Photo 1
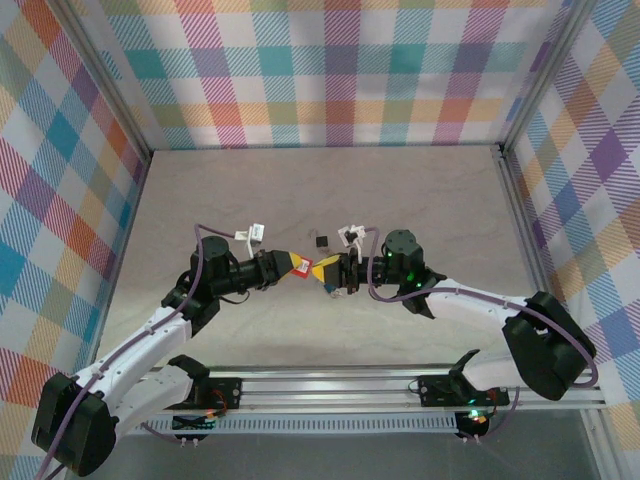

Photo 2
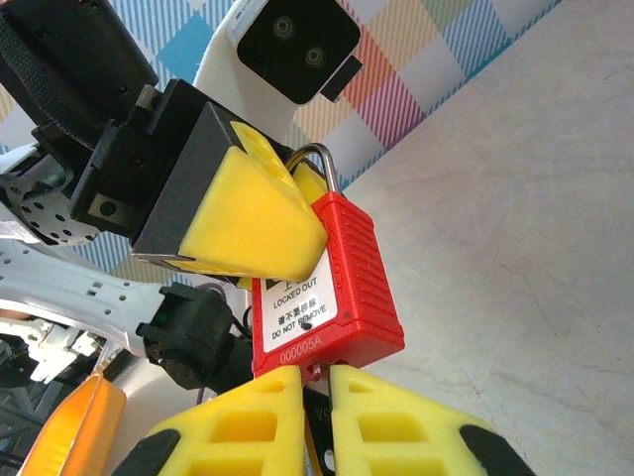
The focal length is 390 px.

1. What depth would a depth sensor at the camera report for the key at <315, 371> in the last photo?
Roughly 9.8 centimetres from the viewpoint.
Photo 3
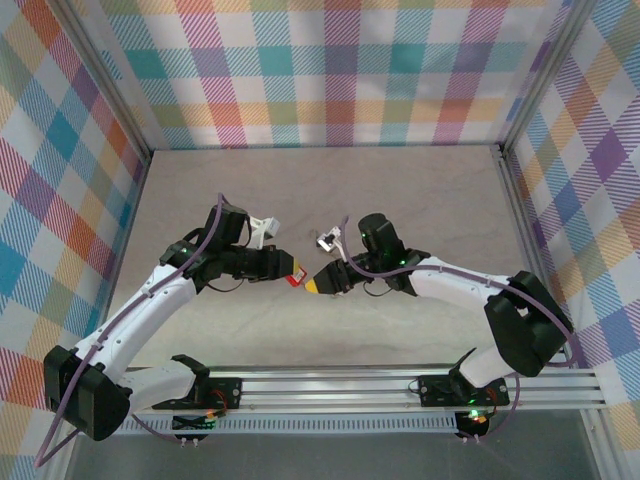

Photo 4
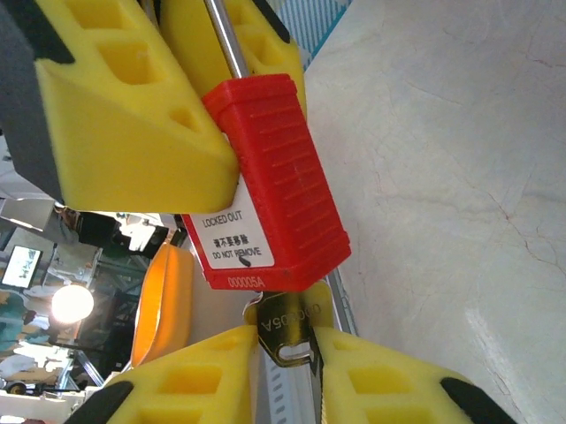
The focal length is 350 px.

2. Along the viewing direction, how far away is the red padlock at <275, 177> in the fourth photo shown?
7.0 centimetres.
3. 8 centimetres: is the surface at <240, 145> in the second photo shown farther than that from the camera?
Yes.
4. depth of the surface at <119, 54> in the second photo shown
That's 18.9 centimetres.
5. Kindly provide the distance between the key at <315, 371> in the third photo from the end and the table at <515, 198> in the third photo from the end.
34.9 centimetres
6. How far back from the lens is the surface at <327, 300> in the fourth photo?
9.3 centimetres.
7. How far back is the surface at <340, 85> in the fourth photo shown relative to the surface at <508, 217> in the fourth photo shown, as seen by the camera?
Around 23.6 centimetres, I think.
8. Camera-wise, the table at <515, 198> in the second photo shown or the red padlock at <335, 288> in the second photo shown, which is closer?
It looks like the red padlock is nearer.
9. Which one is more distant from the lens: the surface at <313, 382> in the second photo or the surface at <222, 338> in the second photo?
It's the surface at <222, 338> in the second photo.
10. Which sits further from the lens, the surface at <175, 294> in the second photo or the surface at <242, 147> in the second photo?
The more distant is the surface at <175, 294> in the second photo.
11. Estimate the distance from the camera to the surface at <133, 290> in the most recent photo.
Estimated at 328.5 centimetres.
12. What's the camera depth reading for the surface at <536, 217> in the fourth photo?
Roughly 20.9 centimetres from the viewpoint.
